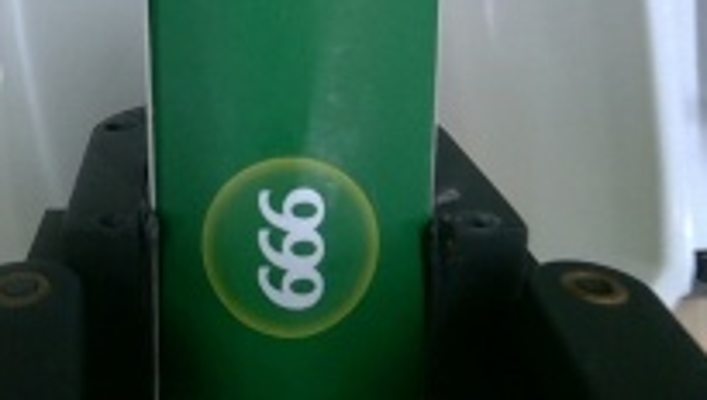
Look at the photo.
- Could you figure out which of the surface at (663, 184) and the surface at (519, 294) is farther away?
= surface at (663, 184)
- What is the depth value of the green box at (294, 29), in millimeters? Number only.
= 74
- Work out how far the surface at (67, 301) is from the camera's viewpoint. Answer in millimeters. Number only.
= 68
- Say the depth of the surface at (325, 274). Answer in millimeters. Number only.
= 80
